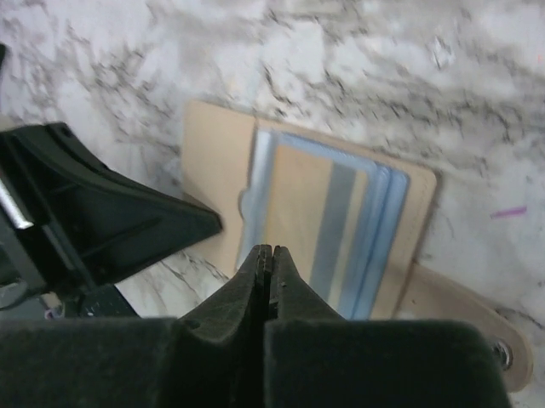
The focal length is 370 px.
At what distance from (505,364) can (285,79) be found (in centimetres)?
16.1

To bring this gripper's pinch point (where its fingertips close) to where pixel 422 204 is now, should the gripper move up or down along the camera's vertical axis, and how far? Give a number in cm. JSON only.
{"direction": "up", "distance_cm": 2.0}

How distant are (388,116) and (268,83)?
0.073 m

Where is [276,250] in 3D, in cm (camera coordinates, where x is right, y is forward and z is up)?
(0.2, 13.4, -1.7)

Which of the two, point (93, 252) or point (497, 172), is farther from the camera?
point (93, 252)

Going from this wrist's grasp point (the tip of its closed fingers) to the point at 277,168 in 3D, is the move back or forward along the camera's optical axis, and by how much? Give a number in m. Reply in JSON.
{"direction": "forward", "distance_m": 0.054}

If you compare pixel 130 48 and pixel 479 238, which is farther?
pixel 130 48

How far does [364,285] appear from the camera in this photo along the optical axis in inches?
6.93

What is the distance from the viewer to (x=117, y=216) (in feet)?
0.723

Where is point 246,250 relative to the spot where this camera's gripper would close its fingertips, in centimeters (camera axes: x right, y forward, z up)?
(-1.6, 7.9, -0.9)

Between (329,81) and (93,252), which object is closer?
(329,81)

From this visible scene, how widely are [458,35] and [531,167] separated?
5.5 centimetres

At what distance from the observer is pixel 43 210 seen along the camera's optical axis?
20.1 cm

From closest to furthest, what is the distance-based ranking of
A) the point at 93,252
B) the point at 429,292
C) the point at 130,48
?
1. the point at 429,292
2. the point at 93,252
3. the point at 130,48

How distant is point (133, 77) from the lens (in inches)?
11.62

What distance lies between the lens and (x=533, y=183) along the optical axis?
0.124 m

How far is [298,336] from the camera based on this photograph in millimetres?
32

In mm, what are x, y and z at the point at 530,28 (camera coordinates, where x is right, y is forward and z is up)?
(86, 119, 59)

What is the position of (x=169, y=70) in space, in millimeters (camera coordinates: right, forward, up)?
(-72, 261, 94)

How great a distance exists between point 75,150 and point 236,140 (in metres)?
0.096

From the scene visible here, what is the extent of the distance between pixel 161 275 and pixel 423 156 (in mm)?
233

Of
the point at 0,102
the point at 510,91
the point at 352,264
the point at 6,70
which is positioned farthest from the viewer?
the point at 0,102

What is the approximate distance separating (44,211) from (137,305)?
169mm

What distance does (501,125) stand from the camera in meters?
0.129

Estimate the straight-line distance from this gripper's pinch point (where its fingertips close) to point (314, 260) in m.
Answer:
0.052

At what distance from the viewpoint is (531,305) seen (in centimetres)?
12.9

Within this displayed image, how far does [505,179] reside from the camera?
5.11 inches
